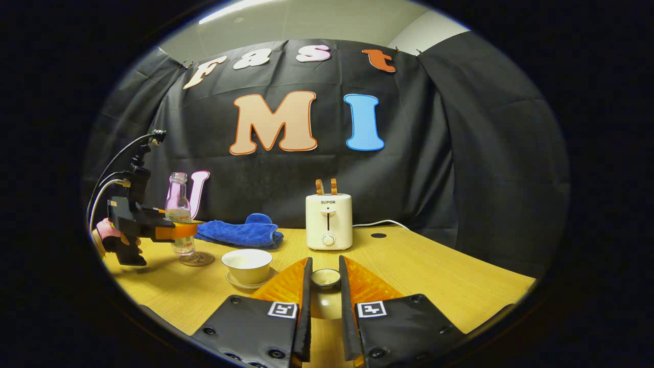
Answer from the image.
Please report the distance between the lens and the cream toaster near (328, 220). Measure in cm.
43.6 centimeters
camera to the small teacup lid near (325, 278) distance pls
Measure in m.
0.121 meters
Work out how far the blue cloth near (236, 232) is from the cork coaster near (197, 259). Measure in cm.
18.3 centimeters
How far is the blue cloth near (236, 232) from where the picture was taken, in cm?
43.8 centimeters
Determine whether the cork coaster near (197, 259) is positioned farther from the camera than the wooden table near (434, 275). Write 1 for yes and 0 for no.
1
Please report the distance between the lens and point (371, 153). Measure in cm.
70.4 centimeters
